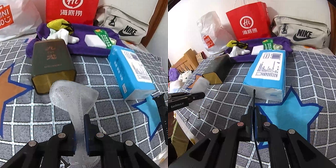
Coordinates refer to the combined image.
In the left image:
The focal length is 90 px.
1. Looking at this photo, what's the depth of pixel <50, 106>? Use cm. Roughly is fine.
The depth of pixel <50, 106> is 17 cm.
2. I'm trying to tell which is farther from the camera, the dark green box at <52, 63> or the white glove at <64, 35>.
Comparing the white glove at <64, 35> and the dark green box at <52, 63>, the more distant object is the white glove.
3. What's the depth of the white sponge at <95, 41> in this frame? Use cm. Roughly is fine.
The white sponge at <95, 41> appears at a camera distance of 30 cm.
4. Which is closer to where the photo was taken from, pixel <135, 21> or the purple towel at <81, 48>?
Between pixel <135, 21> and the purple towel at <81, 48>, the one more in the foreground is the purple towel at <81, 48>.
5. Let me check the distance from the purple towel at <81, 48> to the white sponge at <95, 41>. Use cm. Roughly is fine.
The distance separating the purple towel at <81, 48> and the white sponge at <95, 41> is roughly 8 cm.
